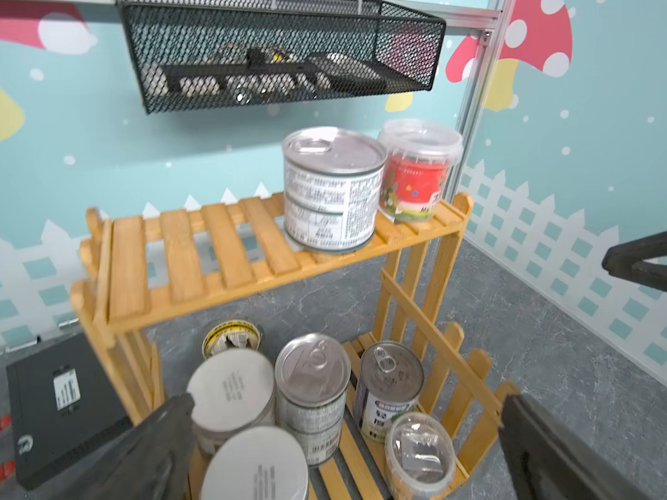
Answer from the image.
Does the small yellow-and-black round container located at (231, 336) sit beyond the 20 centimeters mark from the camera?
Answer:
Yes
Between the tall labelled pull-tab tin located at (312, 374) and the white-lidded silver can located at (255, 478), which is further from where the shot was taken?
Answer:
The tall labelled pull-tab tin
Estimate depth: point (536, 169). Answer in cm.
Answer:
66.1 centimeters
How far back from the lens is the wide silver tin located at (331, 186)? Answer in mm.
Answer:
202 millimeters
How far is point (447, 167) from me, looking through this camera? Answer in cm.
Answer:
24.2 centimeters
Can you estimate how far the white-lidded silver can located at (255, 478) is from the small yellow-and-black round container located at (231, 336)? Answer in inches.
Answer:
10.2 inches
